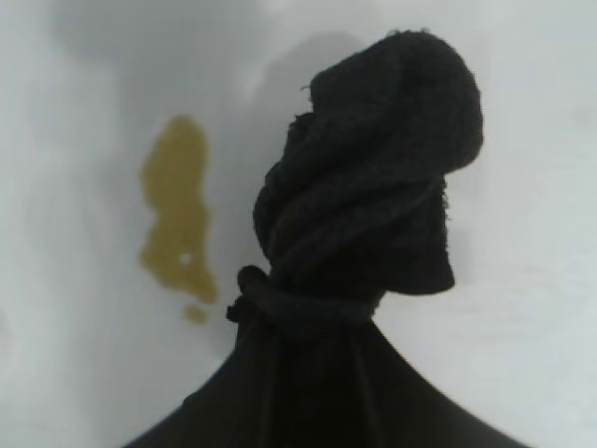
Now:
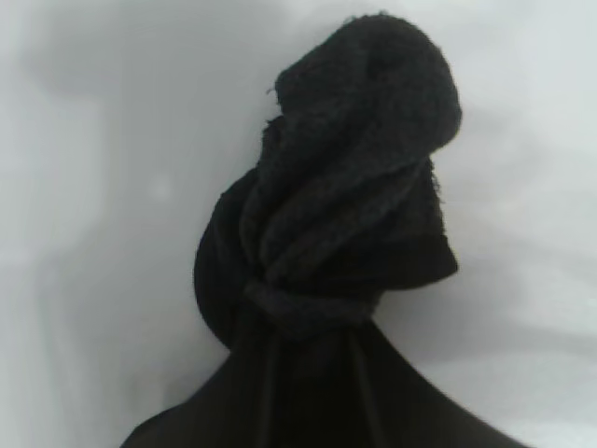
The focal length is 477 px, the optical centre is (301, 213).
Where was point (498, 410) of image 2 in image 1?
hidden
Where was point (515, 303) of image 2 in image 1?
hidden
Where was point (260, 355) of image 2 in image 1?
on the gripper
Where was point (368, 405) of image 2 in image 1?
on the gripper
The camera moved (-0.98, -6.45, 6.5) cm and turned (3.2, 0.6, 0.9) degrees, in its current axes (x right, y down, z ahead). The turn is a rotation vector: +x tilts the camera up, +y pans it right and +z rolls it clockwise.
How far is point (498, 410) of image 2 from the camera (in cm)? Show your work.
Match in image 1: hidden, so can't triangulate
Estimated depth ≈ 12.4 cm
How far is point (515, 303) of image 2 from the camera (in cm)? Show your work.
Match in image 1: hidden, so can't triangulate
Estimated depth ≈ 12.2 cm
